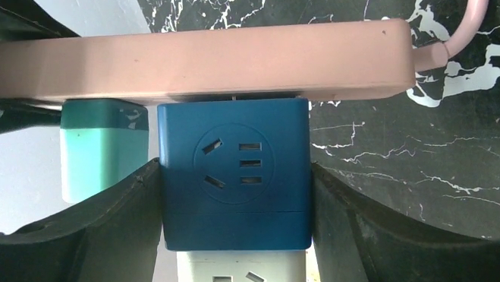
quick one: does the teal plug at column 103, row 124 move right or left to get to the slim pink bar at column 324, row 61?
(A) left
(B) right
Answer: (B) right
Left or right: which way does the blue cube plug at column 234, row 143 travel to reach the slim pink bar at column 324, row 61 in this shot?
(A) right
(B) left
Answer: (A) right
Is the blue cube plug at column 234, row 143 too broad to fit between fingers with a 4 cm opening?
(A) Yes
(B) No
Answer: (A) Yes
